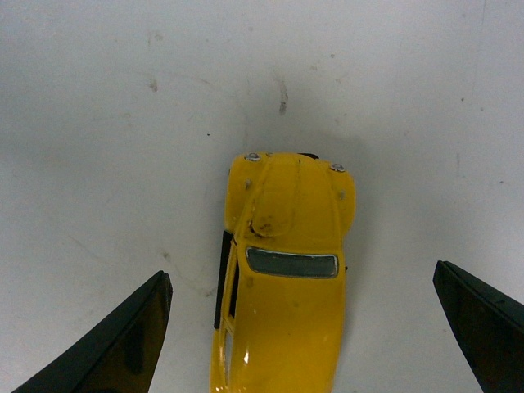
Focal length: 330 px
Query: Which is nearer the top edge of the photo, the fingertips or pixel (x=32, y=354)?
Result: the fingertips
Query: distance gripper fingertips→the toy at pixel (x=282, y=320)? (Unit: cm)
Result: 1.4 cm
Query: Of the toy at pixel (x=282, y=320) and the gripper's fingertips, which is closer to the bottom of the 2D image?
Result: the toy at pixel (x=282, y=320)
